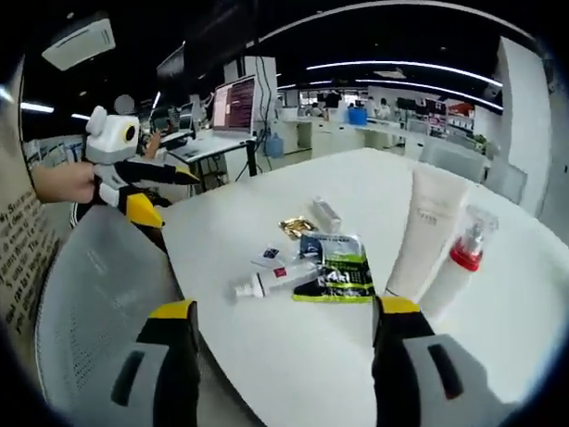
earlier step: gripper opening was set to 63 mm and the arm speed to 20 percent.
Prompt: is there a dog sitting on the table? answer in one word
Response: no

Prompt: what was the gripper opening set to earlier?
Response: the gripper opening was set to 63 mm.

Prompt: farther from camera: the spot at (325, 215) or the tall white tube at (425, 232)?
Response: spot at (325, 215)

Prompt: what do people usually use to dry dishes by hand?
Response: a tea towel

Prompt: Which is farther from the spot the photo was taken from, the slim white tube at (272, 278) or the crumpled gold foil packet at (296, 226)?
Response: crumpled gold foil packet

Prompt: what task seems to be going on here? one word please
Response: sorting

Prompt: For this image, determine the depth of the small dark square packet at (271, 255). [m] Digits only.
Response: 0.330

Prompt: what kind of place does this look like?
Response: it looks like an open office or lab with desks and computer screens.

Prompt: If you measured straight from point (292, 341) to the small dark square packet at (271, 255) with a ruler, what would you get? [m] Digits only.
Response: 0.160

